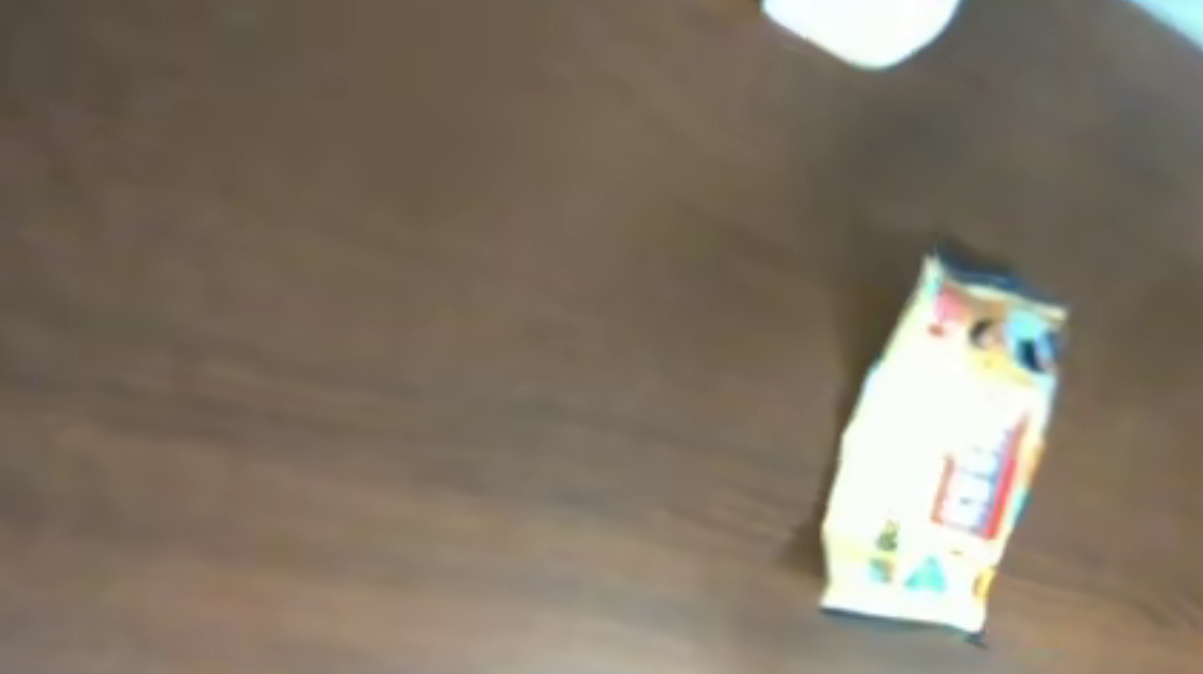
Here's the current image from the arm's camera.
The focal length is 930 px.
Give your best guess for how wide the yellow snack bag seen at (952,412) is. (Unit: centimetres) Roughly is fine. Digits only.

12

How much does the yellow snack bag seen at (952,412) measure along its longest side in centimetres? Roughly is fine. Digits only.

21

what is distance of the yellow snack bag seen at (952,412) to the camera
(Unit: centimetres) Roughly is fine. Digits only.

54

